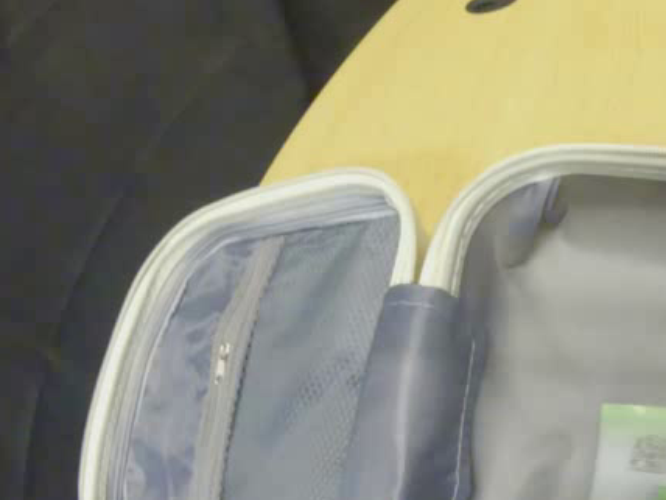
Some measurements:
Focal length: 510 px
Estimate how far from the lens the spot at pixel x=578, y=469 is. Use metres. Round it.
0.19m
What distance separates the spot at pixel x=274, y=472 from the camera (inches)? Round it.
10in
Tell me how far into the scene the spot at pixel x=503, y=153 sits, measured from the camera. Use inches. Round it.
14in
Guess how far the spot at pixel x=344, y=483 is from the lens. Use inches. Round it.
7in
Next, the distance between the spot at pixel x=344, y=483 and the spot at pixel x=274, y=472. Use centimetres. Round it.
7cm
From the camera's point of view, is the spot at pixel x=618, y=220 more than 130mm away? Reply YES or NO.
YES
